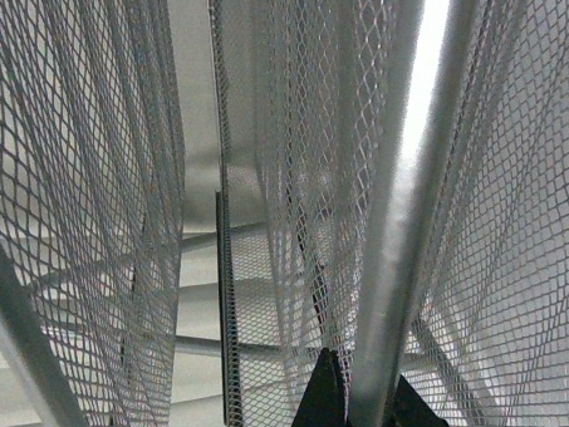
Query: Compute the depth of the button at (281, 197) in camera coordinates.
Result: I don't see the button anywhere in the frame.
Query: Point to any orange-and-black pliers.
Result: I'd need a view that shows the orange-and-black pliers, and this one doesn't.
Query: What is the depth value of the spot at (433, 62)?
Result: 5.8 centimetres.
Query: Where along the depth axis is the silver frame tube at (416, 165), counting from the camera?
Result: 6.1 centimetres.
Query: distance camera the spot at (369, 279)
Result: 6.8 centimetres.
